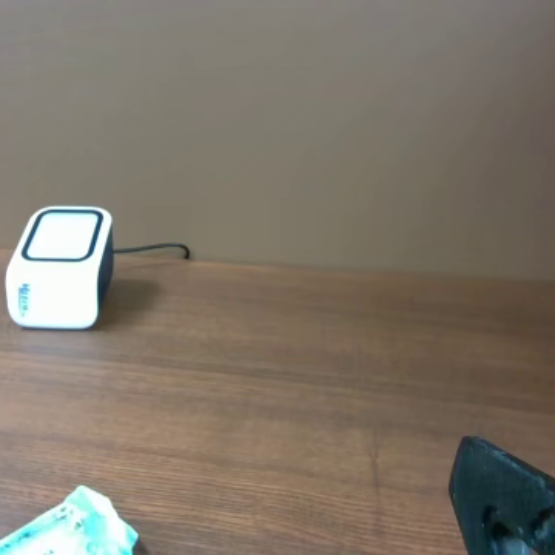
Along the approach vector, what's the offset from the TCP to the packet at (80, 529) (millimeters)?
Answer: Around 112 mm forward.
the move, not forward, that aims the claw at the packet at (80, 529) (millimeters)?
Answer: It needs 70 mm left and 161 mm down.
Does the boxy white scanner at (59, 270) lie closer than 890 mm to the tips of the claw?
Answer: yep
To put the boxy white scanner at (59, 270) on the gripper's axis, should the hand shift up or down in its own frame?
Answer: You'd move down.
